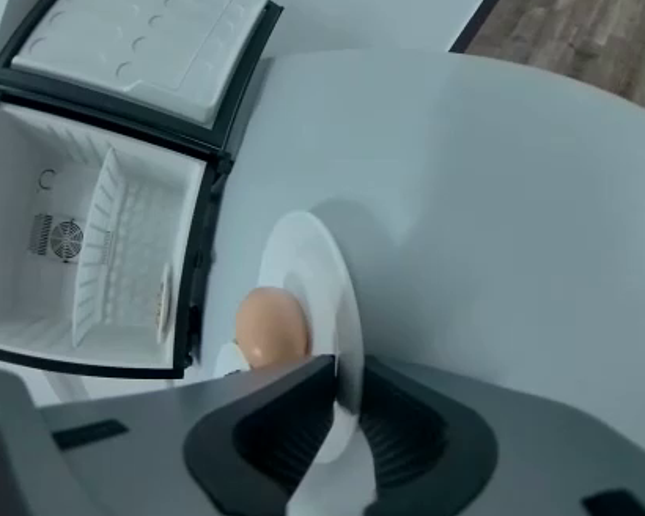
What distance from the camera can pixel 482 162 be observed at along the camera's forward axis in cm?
8.3

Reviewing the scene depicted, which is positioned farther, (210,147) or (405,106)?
(210,147)

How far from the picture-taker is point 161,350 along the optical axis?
394mm

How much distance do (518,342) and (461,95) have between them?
0.12 meters

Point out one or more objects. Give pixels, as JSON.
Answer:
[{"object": "egg", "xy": [268, 324]}]

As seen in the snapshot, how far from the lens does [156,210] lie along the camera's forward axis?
52.6cm

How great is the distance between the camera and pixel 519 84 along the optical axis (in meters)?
0.07

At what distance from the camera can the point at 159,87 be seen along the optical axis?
0.27 meters

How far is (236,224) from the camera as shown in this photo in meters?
0.34

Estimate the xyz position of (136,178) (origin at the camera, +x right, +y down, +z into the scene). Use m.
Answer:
(-0.449, -0.181, 0.479)

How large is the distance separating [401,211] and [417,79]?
0.281 feet

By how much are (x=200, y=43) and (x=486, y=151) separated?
509mm

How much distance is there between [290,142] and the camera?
0.786 feet

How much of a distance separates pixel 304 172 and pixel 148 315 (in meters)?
0.56

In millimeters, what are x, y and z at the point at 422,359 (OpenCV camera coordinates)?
(44, 46, 97)

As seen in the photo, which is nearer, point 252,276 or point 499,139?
point 499,139

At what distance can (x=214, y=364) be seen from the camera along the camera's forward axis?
0.35 m

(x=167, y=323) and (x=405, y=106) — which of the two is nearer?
(x=405, y=106)
